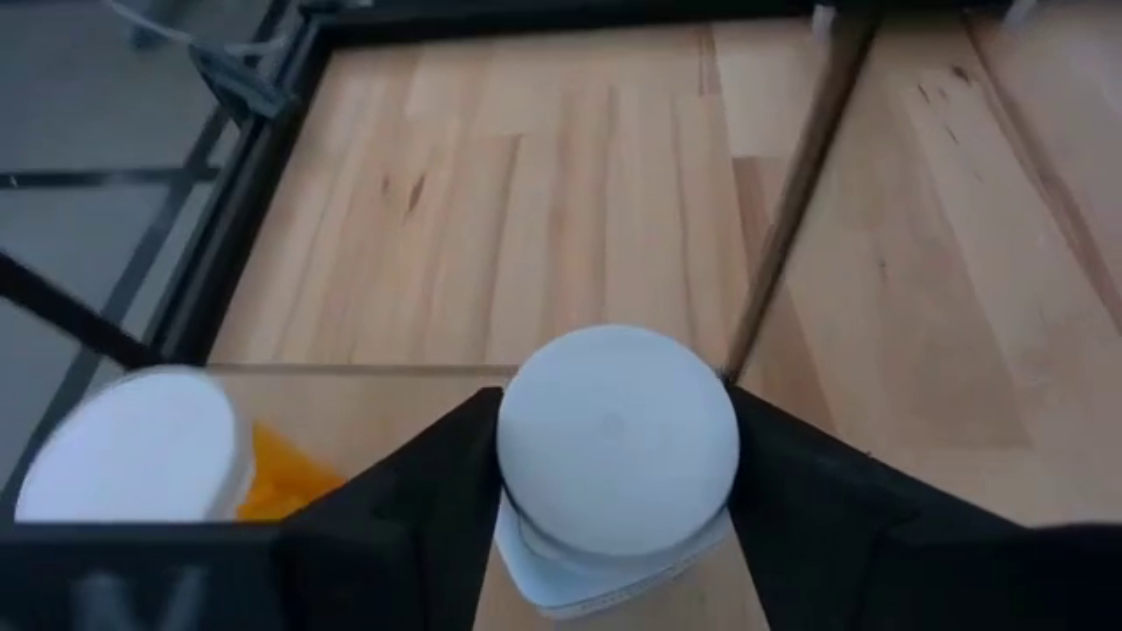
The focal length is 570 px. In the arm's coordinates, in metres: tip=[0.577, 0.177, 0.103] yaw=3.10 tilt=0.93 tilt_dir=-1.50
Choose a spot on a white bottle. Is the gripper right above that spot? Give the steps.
White bottle: at (617, 437)
Where the gripper would land: (617, 419)
Gap right in the picture ≈ 0.000 m
Gap up in the picture ≈ -0.011 m
Picture right, in the arm's axes = (cos(yaw), sin(yaw)) = (cos(3.10), sin(3.10)) = (-0.999, 0.042)
Picture up, in the arm's axes = (-sin(yaw), cos(yaw)) = (-0.042, -0.999)
Move = gap right · picture right + gap up · picture up = 0.000 · (-0.999, 0.042) + (-0.011) · (-0.042, -0.999) = (0.000, 0.011) m
New position = tip + move = (0.577, 0.177) + (0.000, 0.011) = (0.577, 0.188) m
Length of the move = √(0.000² + 0.011²) = 0.011 m
Lined up (within 0.02 m)? 0.011 < 0.02, so yes
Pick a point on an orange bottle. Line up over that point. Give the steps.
Orange bottle: at (148, 460)
Where the gripper would land: (617, 419)
Gap right in the picture ≈ -0.089 m
Gap up in the picture ≈ -0.008 m
Picture right, in the arm's axes = (cos(yaw), sin(yaw)) = (cos(3.10), sin(3.10)) = (-0.999, 0.042)
Picture up, in the arm's axes = (-sin(yaw), cos(yaw)) = (-0.042, -0.999)
Move = gap right · picture right + gap up · picture up = -0.089 · (-0.999, 0.042) + (-0.008) · (-0.042, -0.999) = (0.089, 0.004) m
New position = tip + move = (0.577, 0.177) + (0.089, 0.004) = (0.666, 0.181) m
Length of the move = √(0.089² + 0.004²) = 0.089 m
Lined up to begin with (within 0.02 m)? 0.089 ≥ 0.02, so no
